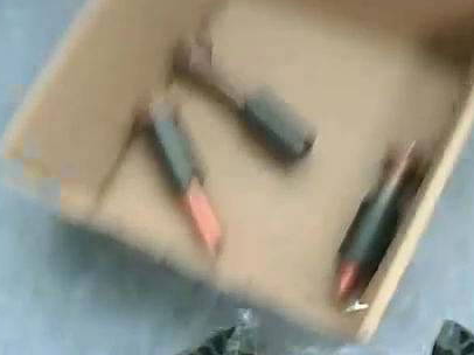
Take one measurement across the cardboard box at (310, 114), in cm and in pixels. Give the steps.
Real span ≈ 15.3 cm
Edge pixels: (83, 9), (448, 178)
Apparent span = √((448 - 83)² + (178 - 9)²) = 402 px
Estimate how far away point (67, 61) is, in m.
0.20
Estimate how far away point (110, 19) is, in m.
0.21
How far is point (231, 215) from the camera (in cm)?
24.0
